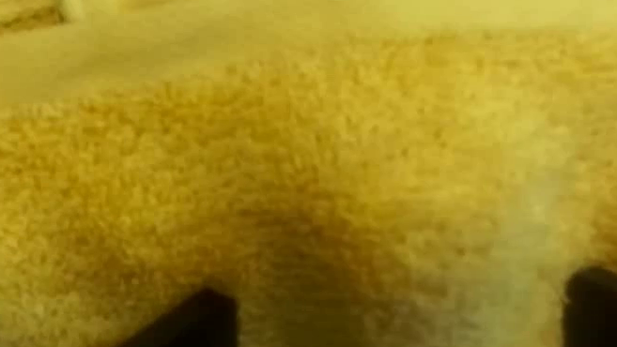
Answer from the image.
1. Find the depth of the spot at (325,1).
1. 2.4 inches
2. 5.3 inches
2
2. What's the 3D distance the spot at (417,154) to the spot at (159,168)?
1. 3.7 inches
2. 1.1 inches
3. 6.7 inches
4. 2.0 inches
4
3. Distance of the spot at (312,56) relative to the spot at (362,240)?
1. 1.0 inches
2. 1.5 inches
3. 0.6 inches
2
